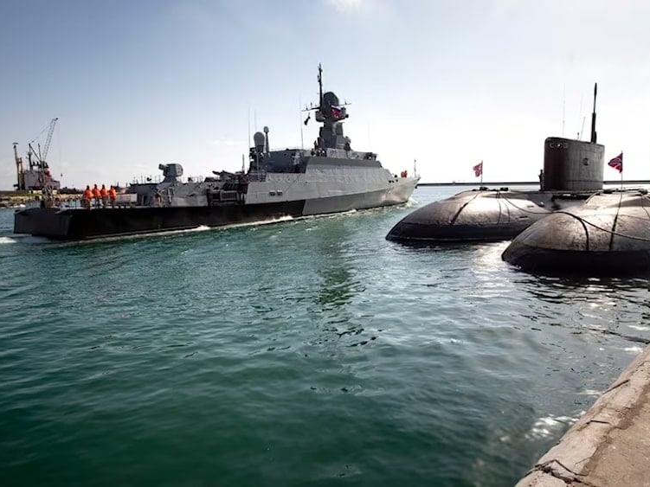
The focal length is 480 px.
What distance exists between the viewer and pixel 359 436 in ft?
18.2

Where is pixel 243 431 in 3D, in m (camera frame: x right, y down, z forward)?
(-0.97, 2.26, 5.85)

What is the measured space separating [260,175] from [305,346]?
28924mm

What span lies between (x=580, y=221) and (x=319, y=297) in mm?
9163

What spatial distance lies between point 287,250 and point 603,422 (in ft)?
63.0

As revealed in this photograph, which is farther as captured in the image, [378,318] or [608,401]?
[378,318]

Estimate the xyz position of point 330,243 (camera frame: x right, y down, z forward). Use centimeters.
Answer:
(30, 0, 2402)

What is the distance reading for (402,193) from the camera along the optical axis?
54.6 meters

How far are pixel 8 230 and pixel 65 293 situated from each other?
26.4 metres

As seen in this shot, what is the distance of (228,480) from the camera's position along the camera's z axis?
488 centimetres

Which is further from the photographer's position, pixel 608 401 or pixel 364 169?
pixel 364 169

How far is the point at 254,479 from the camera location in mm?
4862

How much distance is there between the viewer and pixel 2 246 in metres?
26.1

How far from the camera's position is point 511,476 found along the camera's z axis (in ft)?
15.1

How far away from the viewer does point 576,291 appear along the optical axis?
11805 mm

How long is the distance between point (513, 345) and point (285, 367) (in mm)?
3990

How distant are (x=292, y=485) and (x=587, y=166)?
24.3 metres

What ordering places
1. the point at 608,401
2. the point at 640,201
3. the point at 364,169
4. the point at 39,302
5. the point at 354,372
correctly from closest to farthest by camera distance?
1. the point at 608,401
2. the point at 354,372
3. the point at 39,302
4. the point at 640,201
5. the point at 364,169

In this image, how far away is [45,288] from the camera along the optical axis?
51.0ft

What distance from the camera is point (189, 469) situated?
5146 mm

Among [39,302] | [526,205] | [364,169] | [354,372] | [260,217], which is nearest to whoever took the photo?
[354,372]

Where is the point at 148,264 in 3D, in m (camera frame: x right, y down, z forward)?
(-6.94, 0.82, 19.56)

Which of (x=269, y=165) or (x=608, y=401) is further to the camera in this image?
(x=269, y=165)
